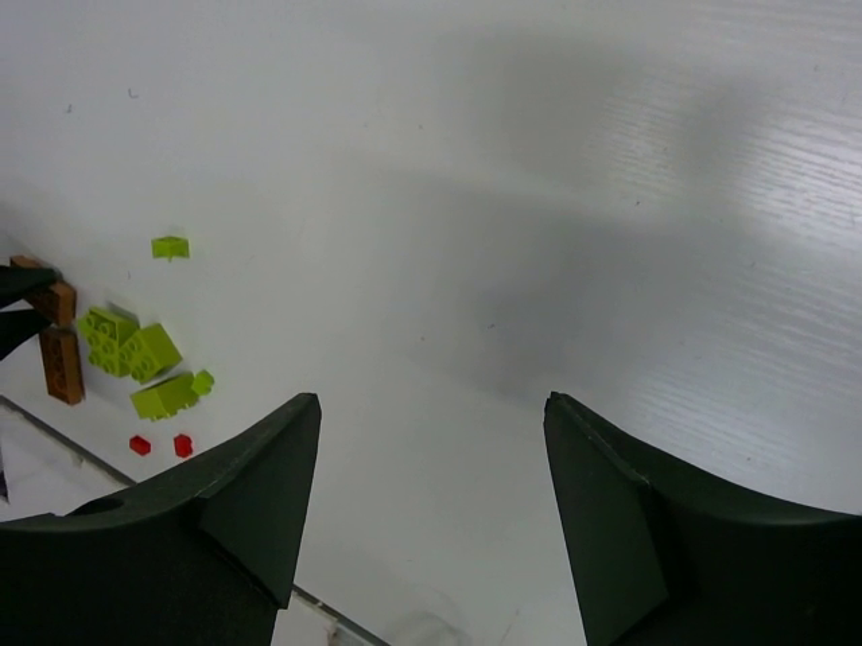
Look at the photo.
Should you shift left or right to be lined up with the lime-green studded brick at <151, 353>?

Left

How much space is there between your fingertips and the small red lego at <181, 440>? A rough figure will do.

About 0.33 metres

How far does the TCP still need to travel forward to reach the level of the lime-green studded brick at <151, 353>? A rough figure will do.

About 0.15 metres

